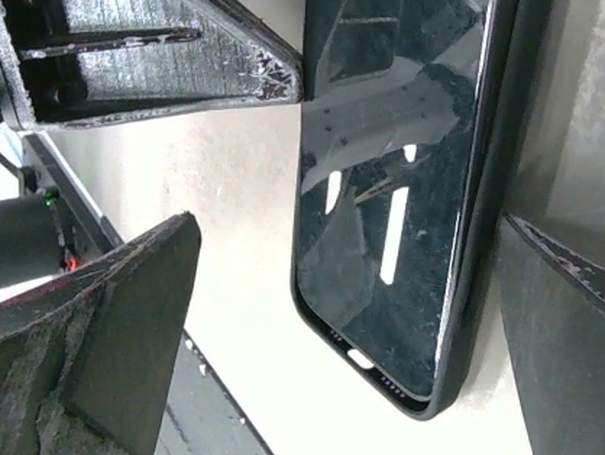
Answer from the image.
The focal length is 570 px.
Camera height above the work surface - 12.6 cm
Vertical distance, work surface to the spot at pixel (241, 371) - 0.0 cm
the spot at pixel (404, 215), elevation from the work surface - 1.8 cm
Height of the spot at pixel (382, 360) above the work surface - 1.5 cm
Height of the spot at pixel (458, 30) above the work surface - 2.0 cm
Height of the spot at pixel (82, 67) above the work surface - 6.9 cm
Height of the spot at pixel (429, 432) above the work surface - 0.0 cm
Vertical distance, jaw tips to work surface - 3.2 cm
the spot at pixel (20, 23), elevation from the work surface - 8.5 cm
